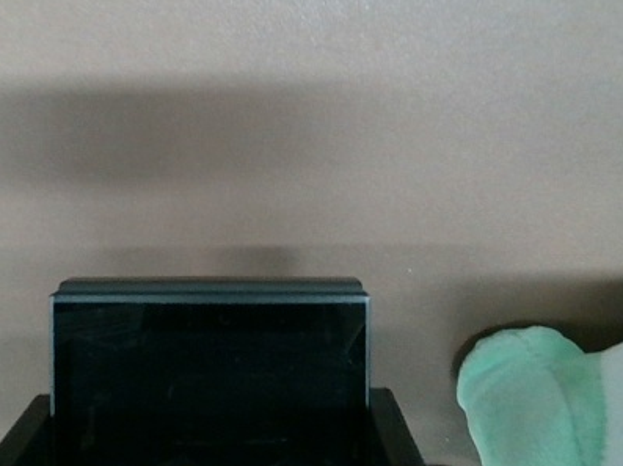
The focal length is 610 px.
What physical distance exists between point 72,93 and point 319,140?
73 millimetres

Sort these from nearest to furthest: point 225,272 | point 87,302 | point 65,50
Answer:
point 87,302
point 65,50
point 225,272

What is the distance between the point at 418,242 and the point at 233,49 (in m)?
0.080

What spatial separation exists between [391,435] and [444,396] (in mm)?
78

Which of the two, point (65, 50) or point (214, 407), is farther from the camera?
point (65, 50)

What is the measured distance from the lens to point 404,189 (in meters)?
0.184

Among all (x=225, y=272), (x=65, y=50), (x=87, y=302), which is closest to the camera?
(x=87, y=302)

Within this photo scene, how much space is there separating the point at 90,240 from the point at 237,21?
0.259 ft

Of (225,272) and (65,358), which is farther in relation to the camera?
(225,272)

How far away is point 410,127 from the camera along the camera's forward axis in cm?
17.8

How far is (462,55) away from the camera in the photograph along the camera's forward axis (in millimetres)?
173

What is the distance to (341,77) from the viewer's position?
0.564ft

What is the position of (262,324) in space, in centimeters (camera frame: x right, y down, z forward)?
(-1.1, 2.1, 14.0)

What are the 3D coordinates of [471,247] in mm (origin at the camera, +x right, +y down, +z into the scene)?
(48, 4, 191)

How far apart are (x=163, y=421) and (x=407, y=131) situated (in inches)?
4.05

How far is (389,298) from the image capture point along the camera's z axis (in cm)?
19.4

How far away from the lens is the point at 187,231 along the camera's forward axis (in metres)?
0.182

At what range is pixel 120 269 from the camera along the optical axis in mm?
184

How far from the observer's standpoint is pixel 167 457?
14.0 cm

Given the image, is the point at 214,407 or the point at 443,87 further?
the point at 443,87

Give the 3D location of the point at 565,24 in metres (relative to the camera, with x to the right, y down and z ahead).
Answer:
(0.071, -0.059, 0.173)

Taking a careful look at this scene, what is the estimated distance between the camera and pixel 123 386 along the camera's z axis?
138mm

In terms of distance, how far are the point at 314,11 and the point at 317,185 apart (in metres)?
0.050
